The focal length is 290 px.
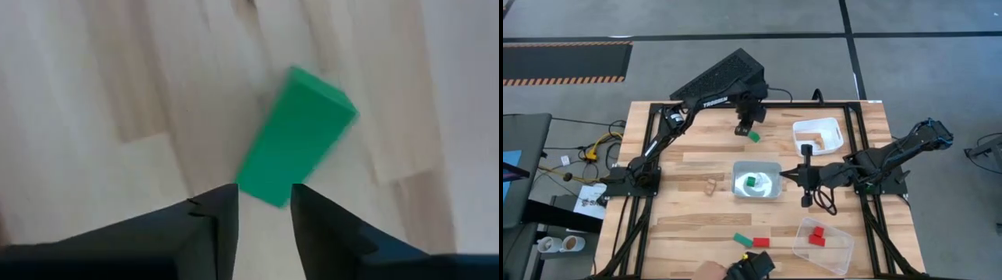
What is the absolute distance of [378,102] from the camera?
5.82 inches

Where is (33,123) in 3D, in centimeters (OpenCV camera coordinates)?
(-9.9, -0.7, 12.9)

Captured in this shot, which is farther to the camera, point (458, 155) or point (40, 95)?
point (458, 155)

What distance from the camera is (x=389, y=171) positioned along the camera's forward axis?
0.154 m

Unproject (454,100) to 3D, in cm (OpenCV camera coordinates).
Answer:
(10.5, -2.0, 15.2)

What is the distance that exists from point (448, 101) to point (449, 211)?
61 mm

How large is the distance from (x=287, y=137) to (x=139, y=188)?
0.075 meters

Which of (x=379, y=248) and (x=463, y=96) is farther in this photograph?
(x=463, y=96)

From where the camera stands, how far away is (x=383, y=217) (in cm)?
15.7

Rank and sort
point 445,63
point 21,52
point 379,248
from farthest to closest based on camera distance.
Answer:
point 445,63, point 21,52, point 379,248

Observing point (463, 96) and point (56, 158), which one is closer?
point (56, 158)

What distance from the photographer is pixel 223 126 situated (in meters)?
0.140

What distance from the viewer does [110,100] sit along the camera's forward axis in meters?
0.132

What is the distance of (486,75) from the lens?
6.01 inches

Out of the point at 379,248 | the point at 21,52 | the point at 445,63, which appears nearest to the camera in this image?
the point at 379,248

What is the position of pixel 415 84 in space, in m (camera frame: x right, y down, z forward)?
(0.083, -0.027, 0.149)

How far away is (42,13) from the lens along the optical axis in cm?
12.3

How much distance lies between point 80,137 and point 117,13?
0.058 metres

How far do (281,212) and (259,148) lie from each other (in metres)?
0.040

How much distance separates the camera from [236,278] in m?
0.152

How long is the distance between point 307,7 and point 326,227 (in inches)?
4.15

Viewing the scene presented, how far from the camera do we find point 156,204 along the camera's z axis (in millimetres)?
141
